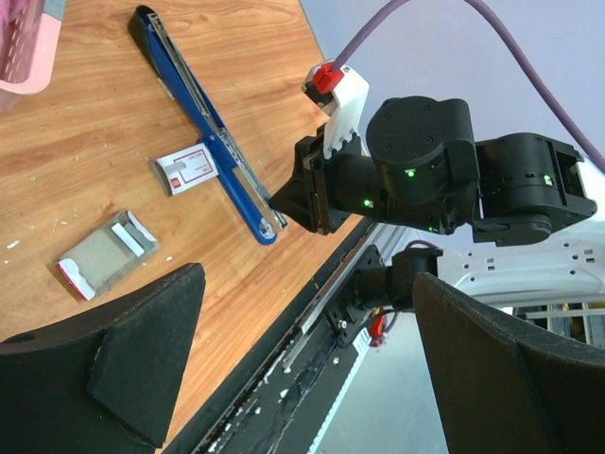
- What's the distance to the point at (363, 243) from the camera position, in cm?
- That's 66.8 centimeters.
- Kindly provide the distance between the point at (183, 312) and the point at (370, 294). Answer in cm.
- It comes to 47.4 centimeters.
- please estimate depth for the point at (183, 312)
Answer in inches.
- The depth is 5.0 inches.
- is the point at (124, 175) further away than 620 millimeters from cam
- no
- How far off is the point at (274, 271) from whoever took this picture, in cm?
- I'd say 47.5 centimeters.
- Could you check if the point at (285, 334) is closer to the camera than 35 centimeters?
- no
